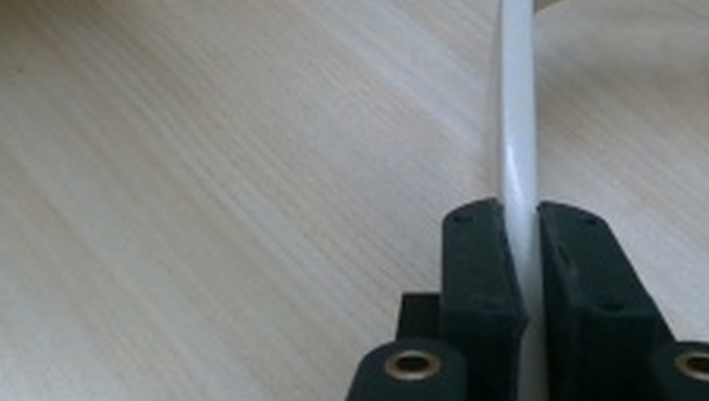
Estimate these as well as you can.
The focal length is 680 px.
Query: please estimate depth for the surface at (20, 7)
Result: 208 millimetres
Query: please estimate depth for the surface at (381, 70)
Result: 184 millimetres
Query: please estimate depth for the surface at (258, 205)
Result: 165 millimetres
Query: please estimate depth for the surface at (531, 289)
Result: 92 millimetres
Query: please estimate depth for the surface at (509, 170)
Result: 108 millimetres
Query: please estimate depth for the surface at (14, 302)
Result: 158 millimetres
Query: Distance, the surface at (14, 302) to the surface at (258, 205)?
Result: 55 millimetres
